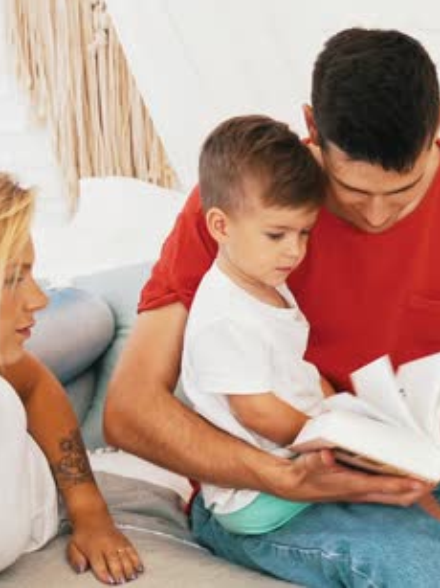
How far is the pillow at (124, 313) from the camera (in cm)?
219.3
